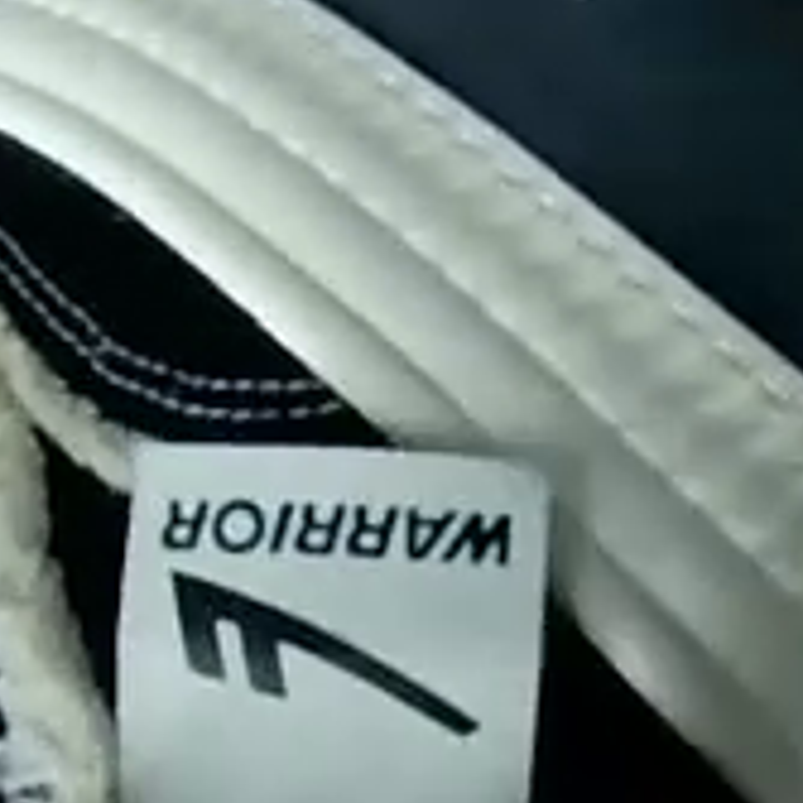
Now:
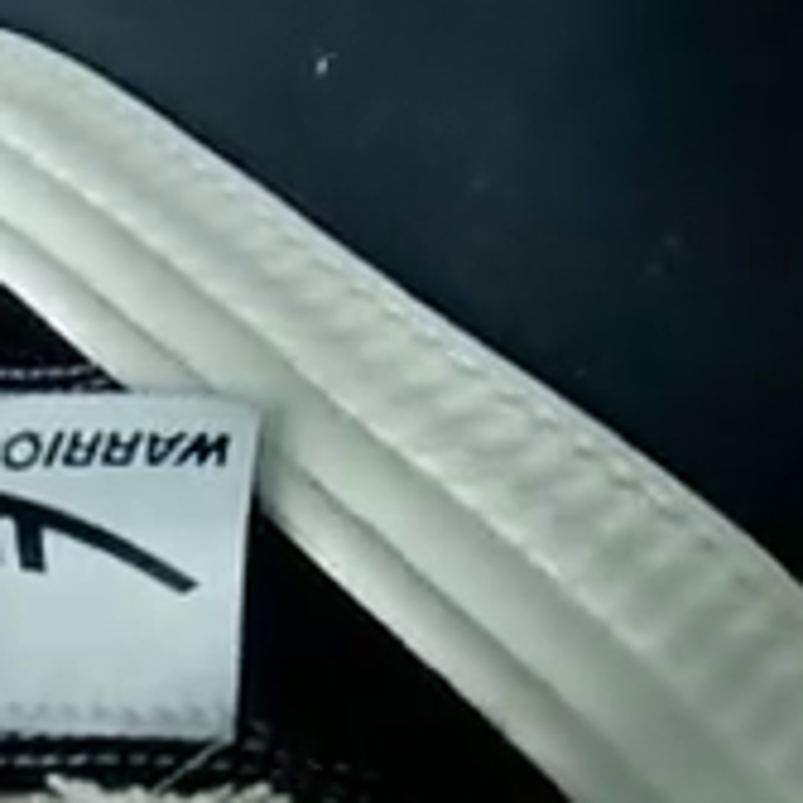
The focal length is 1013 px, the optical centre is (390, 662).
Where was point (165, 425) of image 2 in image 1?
[428, 501]
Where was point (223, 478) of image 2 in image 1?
[507, 581]
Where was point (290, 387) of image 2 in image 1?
[572, 423]
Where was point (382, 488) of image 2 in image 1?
[691, 569]
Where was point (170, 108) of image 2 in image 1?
[382, 29]
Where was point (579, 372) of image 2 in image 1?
out of view
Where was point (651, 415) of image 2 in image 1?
out of view
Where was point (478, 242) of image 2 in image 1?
out of view
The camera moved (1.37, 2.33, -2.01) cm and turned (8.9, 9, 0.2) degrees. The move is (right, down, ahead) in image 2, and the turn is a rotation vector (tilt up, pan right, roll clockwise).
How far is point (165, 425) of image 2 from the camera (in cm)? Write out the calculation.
Same point in image 1: (428, 501)
Lens distortion: too large to triangulate
Estimated depth ≈ 10.2 cm
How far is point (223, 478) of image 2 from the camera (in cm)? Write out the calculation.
Same point in image 1: (507, 581)
Lens distortion: small
Without the rotation = (507, 581) rotated by (-8.9, -9, -0.2) degrees = (347, 739)
Parallax in y = 739 - 478 = 261 px
Pixels from centre = 739 - 662 = 77 px
Depth = (focal length · move down - pixels from centre · move ahead) / parallax = (1013 · 2.33 - 77 · (-2.01)) / 261 = (2360.29 - (-154.77)) / 261 = 2515.06 / 261 = 9.6 cm
